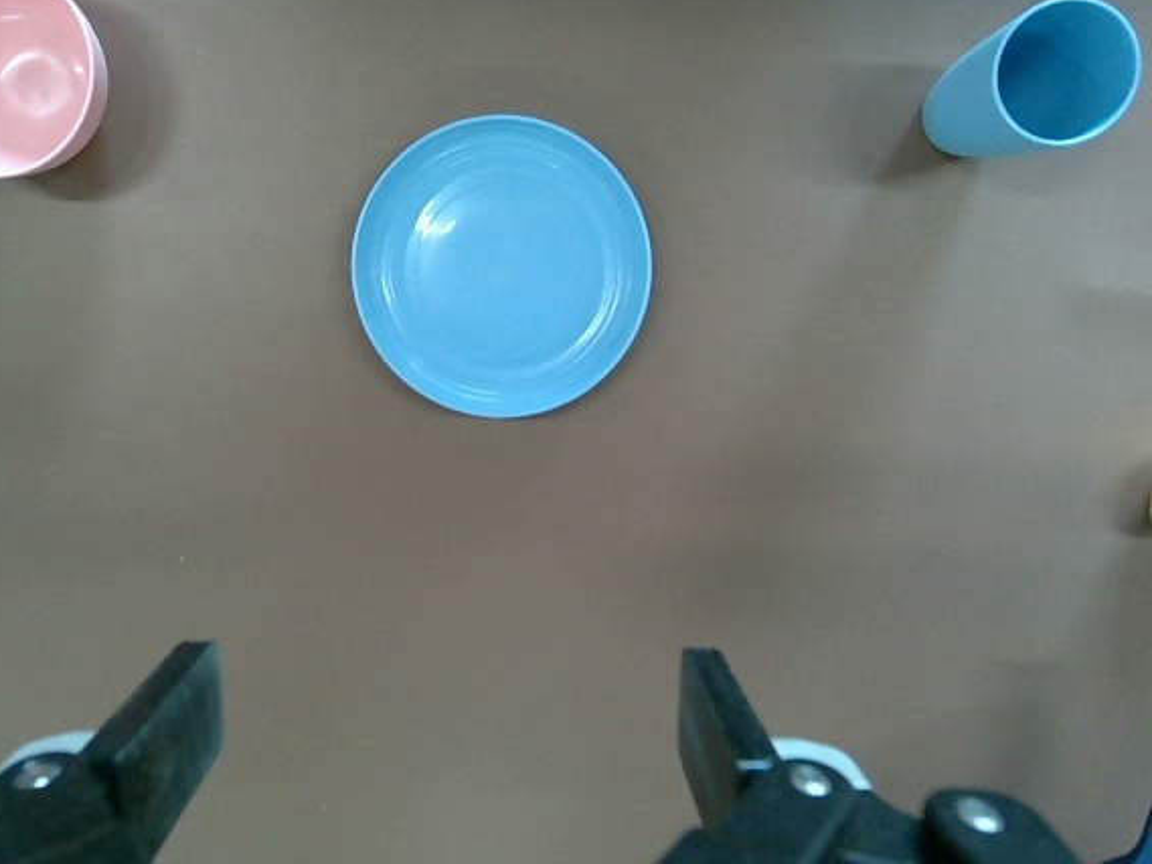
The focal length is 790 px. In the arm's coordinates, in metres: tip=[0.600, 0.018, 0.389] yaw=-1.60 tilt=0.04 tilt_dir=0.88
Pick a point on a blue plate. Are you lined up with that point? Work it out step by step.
Blue plate: pixel (501, 266)
Going straight down, the gripper lands at: (508, 419)
Gap right in the image ≈ -0.003 m
Gap up in the image ≈ 0.106 m
Image right, in the arm's axes = (cos(yaw), sin(yaw)) = (cos(-1.60), sin(-1.60)) = (-0.029, -1.000)
Image up, in the arm's axes = (-sin(yaw), cos(yaw)) = (1.000, -0.029)
Move = gap right · image right + gap up · image up = -0.003 · (-0.029, -1.000) + 0.106 · (1.000, -0.029) = (0.106, 0.000) m
New position = tip + move = (0.600, 0.018) + (0.106, 0.000) = (0.706, 0.018) m
Length of the move = √(0.106² + 0.000²) = 0.106 m
Lined up (within 0.02 m)? 0.106 ≥ 0.02, so no
